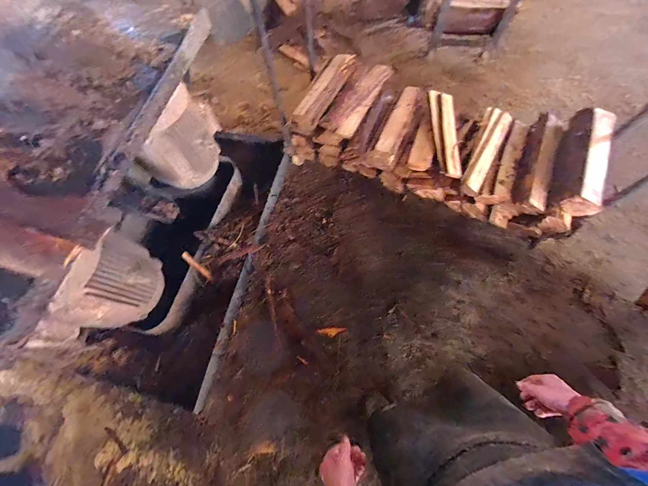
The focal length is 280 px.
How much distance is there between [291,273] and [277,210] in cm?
36.4

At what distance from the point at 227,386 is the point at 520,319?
1390 millimetres

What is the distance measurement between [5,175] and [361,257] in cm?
129.5

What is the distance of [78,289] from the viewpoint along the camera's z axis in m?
0.815

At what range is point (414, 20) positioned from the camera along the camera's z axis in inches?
78.56

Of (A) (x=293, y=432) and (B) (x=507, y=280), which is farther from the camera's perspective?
(B) (x=507, y=280)

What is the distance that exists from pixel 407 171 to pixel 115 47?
1.181 metres

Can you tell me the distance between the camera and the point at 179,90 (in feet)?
3.408

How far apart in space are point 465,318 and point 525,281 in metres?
0.344

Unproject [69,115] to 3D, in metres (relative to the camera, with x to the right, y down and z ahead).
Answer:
(-0.701, -0.352, 0.760)

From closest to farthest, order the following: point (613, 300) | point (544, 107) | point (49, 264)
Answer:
point (49, 264)
point (613, 300)
point (544, 107)

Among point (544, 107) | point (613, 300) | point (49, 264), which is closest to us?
point (49, 264)

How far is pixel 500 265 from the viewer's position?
139.7 cm

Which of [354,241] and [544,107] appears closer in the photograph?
[354,241]

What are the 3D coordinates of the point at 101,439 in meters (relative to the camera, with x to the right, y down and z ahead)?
(-0.954, 0.843, 1.182)

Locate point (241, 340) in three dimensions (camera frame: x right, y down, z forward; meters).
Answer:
(-0.394, 0.465, 1.317)

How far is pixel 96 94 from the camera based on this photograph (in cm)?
79.6

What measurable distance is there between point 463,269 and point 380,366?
25.61 inches

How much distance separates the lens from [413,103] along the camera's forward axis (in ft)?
4.463

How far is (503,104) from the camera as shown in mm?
1831

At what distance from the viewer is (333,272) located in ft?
4.822

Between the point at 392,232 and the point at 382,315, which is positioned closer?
the point at 382,315

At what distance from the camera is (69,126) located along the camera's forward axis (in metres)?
0.745
